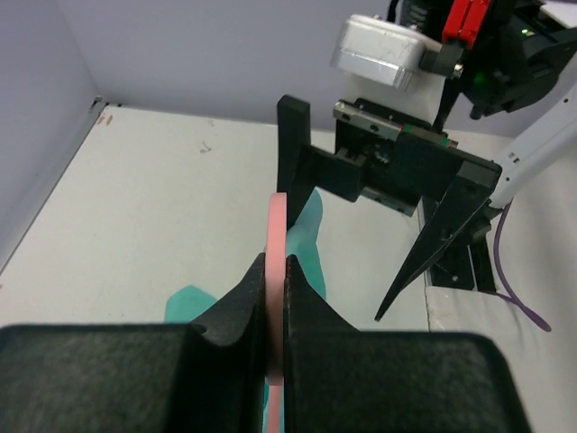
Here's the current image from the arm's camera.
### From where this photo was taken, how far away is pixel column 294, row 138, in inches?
~9.6 inches.

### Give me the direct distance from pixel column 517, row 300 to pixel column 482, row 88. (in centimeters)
~44.4 centimeters.

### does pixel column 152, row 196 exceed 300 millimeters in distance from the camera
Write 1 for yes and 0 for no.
1

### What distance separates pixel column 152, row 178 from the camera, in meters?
~0.699 meters.

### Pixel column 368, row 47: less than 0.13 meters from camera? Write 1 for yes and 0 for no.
0

